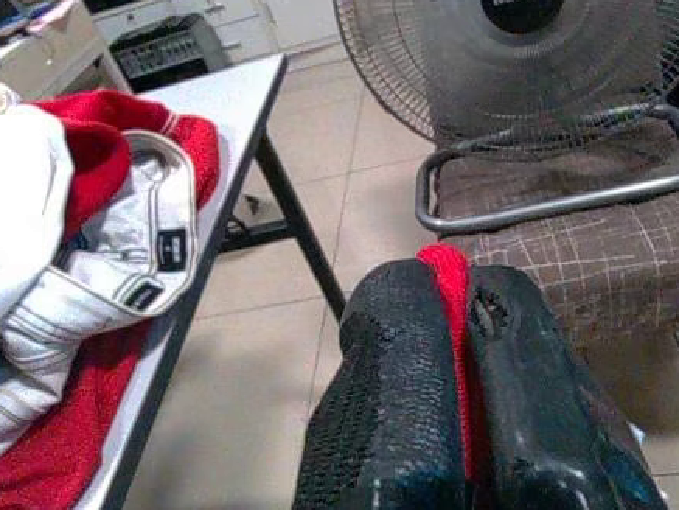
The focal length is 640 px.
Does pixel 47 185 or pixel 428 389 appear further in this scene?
pixel 47 185

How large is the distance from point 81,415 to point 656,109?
91.2 cm

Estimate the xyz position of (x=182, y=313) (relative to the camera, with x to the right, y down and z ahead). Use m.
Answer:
(-0.111, 0.042, 0.472)

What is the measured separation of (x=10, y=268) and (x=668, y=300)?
74.7 centimetres

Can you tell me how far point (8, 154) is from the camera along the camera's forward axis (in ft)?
1.494

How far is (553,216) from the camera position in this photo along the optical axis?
0.889 metres

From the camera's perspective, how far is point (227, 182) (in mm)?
601

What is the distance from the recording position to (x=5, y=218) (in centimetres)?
42.5

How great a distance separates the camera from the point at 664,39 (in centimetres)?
78.3

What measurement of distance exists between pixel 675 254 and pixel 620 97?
235mm

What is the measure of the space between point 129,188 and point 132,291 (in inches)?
5.07

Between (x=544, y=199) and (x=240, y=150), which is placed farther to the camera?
(x=544, y=199)

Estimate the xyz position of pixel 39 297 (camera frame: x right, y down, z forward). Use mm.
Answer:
(-177, 25, 397)

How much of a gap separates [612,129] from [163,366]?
0.752m

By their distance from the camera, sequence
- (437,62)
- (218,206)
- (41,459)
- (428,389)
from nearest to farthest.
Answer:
(428,389) < (41,459) < (218,206) < (437,62)

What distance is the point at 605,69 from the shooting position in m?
0.813

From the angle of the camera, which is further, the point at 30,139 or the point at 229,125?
the point at 229,125

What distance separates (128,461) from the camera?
1.250 ft

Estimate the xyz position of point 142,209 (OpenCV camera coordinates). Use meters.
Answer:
(-0.154, -0.036, 0.522)

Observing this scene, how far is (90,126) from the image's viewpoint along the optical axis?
50.8cm

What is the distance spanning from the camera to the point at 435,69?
83.0 cm

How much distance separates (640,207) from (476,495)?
0.887 m

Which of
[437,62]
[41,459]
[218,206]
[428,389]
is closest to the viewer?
[428,389]
